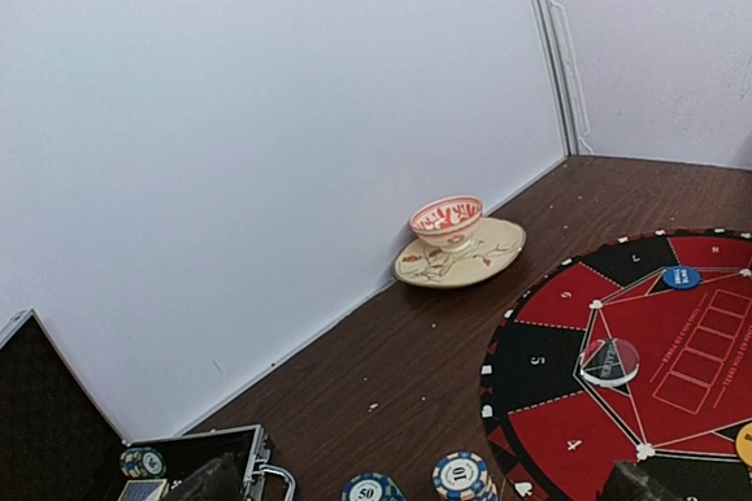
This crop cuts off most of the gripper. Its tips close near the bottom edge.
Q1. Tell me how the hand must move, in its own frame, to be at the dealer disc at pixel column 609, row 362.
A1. Right: 18.6 centimetres, then down: 16.1 centimetres, then forward: 25.7 centimetres.

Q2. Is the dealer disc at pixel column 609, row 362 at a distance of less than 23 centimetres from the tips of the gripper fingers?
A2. No.

